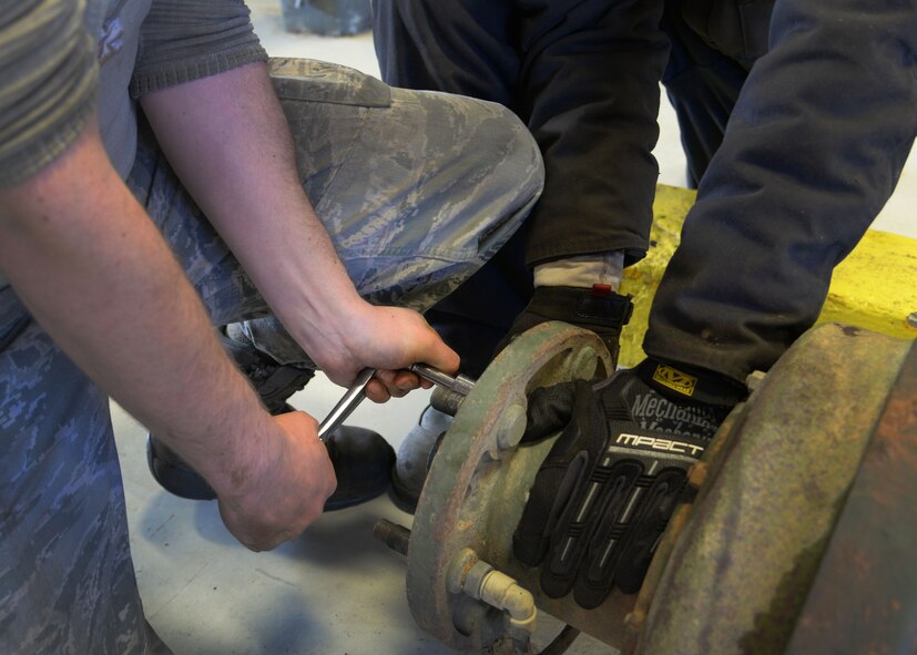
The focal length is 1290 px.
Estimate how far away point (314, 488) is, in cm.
105.2
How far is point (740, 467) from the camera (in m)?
0.876
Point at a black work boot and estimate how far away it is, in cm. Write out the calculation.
Location: (275, 390)
Endpoints: (149, 435), (393, 452)
Size in the image = sqrt((393 - 149)**2 + (452 - 435)**2) = 245 px
Physical size ~ 27.5 cm
Distance from the camera = focal length * physical size / size in the image = 1290 * 27.5 / 245 = 144.8 cm
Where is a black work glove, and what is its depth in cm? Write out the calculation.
Location: (607, 481)
Endpoints: (556, 596), (647, 368)
Size in the image = sqrt((647 - 556)**2 + (596 - 368)**2) = 245 px
Physical size ~ 19.6 cm
Distance from the camera = focal length * physical size / size in the image = 1290 * 19.6 / 245 = 103.2 cm
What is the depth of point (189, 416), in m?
0.942
